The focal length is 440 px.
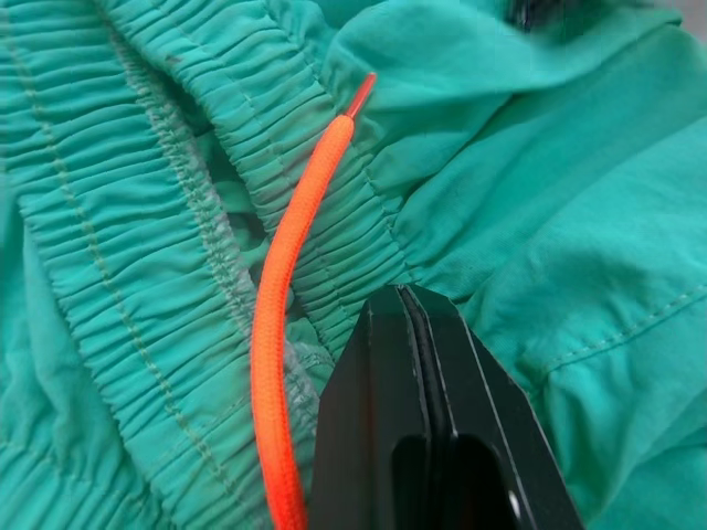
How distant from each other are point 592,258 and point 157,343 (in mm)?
80

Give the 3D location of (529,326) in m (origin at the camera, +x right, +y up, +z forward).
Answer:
(0.034, -0.012, 0.083)

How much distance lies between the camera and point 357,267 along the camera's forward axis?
9.8cm

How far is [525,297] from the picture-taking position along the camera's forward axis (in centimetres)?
8.4

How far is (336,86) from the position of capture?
0.10 metres

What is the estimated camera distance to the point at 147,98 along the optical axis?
9.5 cm

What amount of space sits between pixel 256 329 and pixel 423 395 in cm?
3.0

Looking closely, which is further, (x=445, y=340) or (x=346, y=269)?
(x=346, y=269)

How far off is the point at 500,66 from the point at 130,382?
0.10 m

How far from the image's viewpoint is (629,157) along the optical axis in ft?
0.31

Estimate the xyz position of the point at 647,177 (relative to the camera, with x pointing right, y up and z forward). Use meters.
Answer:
(0.056, 0.016, 0.082)

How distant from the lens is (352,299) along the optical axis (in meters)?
0.10

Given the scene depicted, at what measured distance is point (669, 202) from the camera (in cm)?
7.8

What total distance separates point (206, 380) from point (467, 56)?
86mm

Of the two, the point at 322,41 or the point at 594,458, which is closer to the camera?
the point at 594,458

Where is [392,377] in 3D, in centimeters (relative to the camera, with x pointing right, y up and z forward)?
(0.6, -1.7, 6.4)

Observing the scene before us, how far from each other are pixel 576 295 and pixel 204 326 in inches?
2.73

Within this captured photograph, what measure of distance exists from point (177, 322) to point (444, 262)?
5.8cm

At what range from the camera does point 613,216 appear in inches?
3.12

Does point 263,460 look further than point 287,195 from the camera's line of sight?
No

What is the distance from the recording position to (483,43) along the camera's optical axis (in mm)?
93
